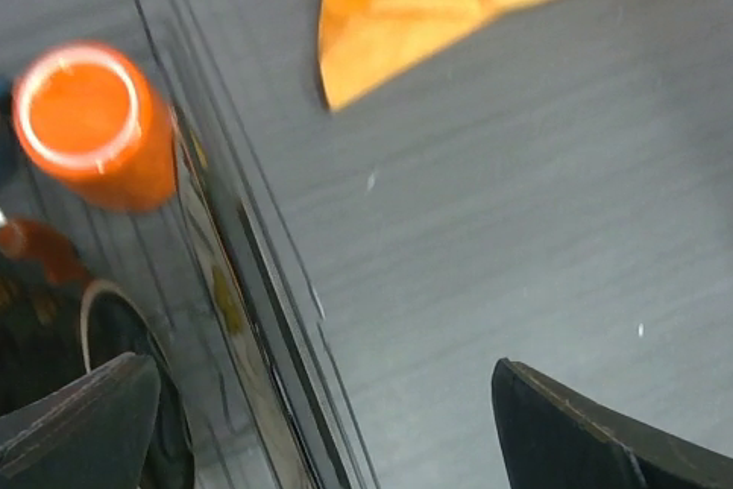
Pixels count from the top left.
Question: With pixel columns counted from the left edge, is the centre column minus the orange mug's column positive or negative?
Answer: positive

Question: Viewed in portrait after an anticlockwise quarter-turn, does the orange mug lie toward the bottom or top?
Answer: bottom

